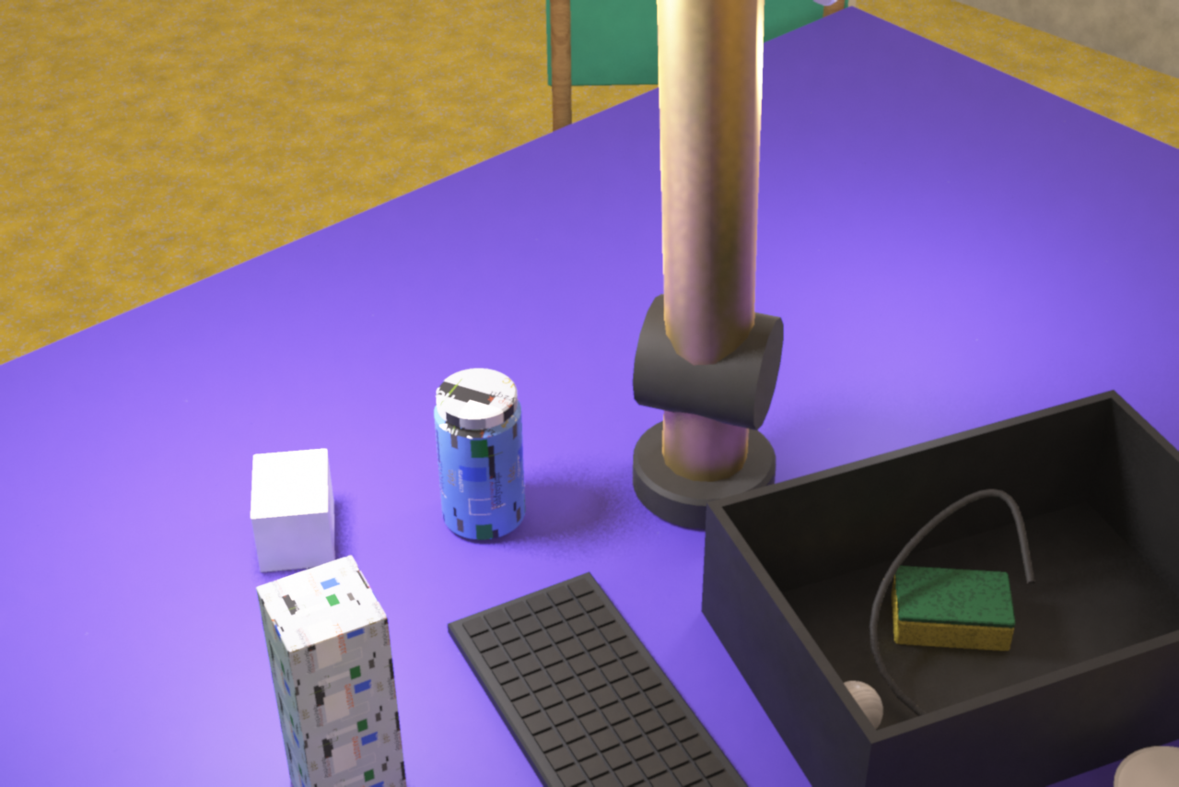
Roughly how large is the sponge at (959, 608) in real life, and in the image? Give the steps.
Real size ≈ 9.5 cm
Edge pixels: (893, 604), (1013, 612)
Apparent size = √((1013 - 893)² + (612 - 604)²) = 120 px
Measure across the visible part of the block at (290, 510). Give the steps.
Real size ≈ 6.8 cm
Edge pixels: (251, 514), (334, 506)
Apparent size = √((334 - 251)² + (514 - 506)²) = 83 px
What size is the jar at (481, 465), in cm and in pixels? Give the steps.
Real size ≈ 14.9 cm
Edge pixels: (474, 368), (487, 538)
Apparent size = √((487 - 474)² + (538 - 368)²) = 170 px
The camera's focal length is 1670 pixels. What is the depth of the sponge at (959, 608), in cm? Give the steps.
Depth = focal length × real size / apparent size = 1670 × 9.5 / 120 = 132.2 cm
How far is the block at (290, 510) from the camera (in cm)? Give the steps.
Depth = focal length × real size / apparent size = 1670 × 6.8 / 83 = 136.8 cm
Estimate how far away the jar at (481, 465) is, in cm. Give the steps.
Depth = focal length × real size / apparent size = 1670 × 14.9 / 170 = 146.4 cm
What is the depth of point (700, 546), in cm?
144.2
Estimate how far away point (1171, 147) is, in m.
1.976
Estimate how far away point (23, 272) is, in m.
3.179
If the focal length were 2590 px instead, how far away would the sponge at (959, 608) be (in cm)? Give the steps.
Depth = focal length × real size / apparent size = 2590 × 9.5 / 120 = 205.0 cm
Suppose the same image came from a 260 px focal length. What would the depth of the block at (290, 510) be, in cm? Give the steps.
Depth = focal length × real size / apparent size = 260 × 6.8 / 83 = 21.3 cm
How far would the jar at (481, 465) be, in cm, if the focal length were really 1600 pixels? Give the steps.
Depth = focal length × real size / apparent size = 1600 × 14.9 / 170 = 140.2 cm
